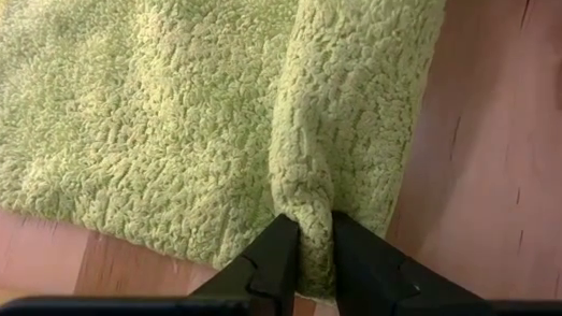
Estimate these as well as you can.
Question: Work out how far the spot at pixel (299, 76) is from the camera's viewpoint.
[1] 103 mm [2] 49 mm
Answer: 1

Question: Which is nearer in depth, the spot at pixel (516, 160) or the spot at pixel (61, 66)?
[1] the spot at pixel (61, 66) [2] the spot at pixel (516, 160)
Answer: 2

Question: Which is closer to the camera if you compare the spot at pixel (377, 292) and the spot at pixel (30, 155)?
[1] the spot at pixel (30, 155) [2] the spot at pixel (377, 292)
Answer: 2

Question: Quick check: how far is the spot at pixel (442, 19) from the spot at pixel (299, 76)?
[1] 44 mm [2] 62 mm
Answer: 1

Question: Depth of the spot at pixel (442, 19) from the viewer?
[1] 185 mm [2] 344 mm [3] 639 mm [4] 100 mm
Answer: 4

